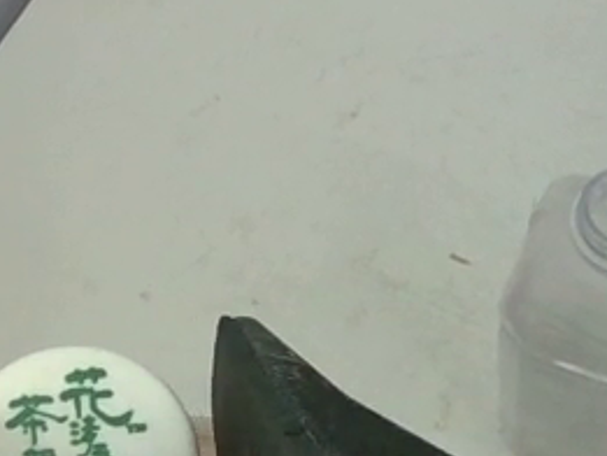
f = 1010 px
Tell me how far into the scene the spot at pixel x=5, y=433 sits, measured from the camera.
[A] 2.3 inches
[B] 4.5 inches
B
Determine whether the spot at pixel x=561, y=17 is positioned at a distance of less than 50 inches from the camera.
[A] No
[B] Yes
B
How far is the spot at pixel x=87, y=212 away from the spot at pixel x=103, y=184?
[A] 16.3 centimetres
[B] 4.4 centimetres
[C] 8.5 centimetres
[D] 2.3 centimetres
D
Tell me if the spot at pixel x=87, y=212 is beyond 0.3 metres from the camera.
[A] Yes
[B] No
A
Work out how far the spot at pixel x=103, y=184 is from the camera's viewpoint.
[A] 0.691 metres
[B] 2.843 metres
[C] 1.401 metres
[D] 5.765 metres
A
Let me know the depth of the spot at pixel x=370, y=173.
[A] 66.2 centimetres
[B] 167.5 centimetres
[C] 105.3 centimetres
A
